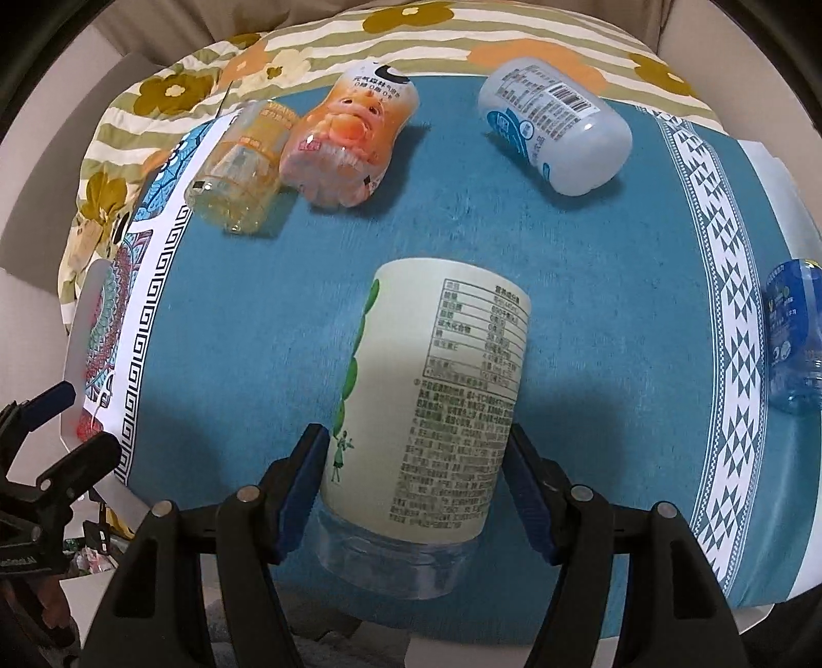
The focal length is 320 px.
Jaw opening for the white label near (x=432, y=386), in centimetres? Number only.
5
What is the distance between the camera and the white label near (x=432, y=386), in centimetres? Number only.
8
